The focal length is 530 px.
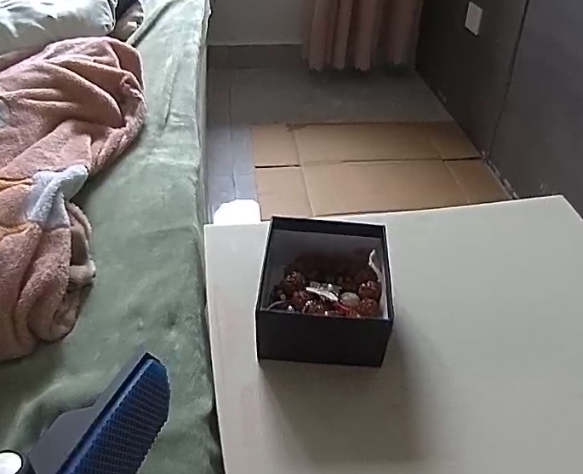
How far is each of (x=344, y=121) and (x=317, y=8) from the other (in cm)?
43.1

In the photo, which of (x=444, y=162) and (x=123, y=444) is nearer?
(x=123, y=444)

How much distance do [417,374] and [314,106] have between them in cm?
145.3

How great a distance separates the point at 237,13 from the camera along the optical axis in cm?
184.7

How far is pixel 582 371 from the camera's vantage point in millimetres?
409

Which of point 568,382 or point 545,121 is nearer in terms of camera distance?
point 568,382

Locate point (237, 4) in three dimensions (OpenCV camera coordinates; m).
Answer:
(-0.227, -0.861, 1.827)

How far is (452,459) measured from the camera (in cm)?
35.6

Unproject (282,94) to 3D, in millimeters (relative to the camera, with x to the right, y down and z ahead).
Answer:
(-38, -505, 1819)

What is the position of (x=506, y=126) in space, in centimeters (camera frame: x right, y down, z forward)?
(60.7, -31.3, 137.4)

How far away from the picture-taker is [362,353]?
0.415m

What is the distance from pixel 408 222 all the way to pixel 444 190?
0.880m

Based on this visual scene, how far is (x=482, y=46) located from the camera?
1457mm

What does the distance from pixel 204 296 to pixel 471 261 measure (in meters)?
0.275

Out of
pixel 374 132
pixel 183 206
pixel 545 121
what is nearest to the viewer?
pixel 183 206

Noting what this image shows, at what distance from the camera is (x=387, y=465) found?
35.5 cm

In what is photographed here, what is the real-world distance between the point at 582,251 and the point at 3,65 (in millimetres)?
955

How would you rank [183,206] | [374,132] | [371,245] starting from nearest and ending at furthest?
[371,245] → [183,206] → [374,132]

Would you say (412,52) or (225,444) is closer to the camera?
(225,444)

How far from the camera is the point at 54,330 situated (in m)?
0.433

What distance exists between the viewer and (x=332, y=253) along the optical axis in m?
0.494

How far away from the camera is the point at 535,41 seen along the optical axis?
3.870 ft

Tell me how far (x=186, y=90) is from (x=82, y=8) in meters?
0.298
